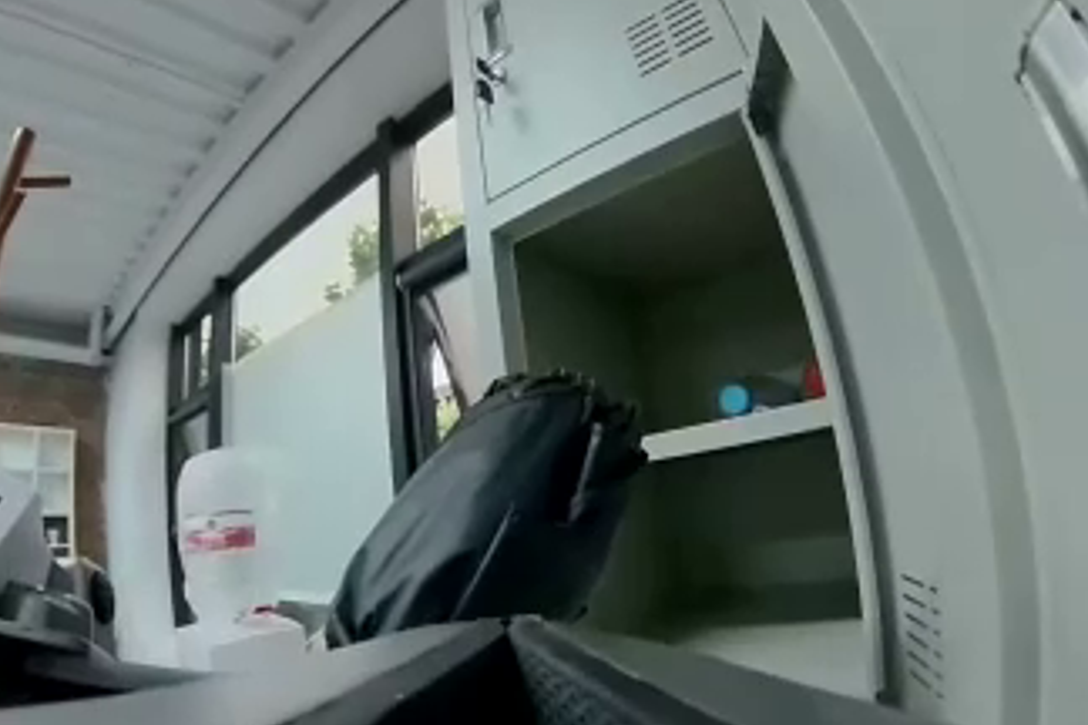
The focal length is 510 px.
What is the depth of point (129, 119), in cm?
182.0
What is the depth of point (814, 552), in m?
0.602
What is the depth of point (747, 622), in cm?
50.7
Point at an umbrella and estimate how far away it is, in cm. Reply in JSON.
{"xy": [485, 491], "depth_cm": 15.6}
